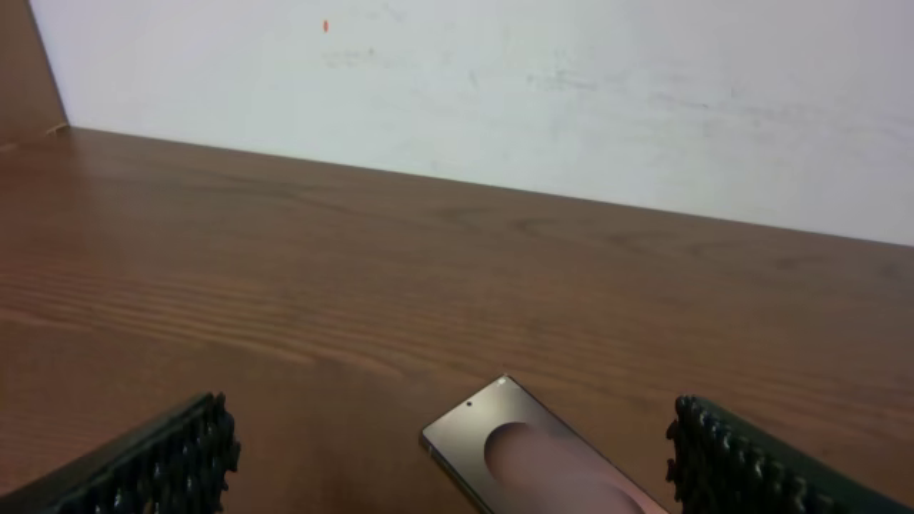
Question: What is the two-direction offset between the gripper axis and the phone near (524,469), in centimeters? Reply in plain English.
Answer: The sideways and vertical offset from the gripper's axis to the phone near (524,469) is 3.6 cm right and 14.8 cm down.

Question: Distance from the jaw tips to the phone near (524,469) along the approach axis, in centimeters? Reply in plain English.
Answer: Along where the gripper points, the separation between its tips and the phone near (524,469) is 11.0 cm.

